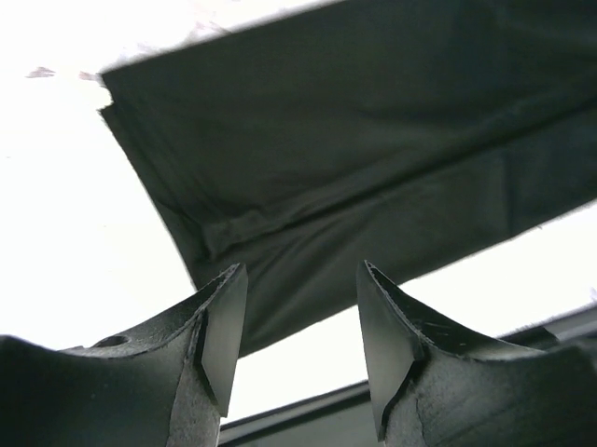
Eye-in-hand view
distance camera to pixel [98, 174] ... 8.7 inches
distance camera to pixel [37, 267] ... 9.1 inches
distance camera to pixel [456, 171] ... 11.5 inches
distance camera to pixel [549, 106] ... 11.6 inches
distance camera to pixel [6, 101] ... 7.6 inches
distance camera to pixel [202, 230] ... 9.8 inches
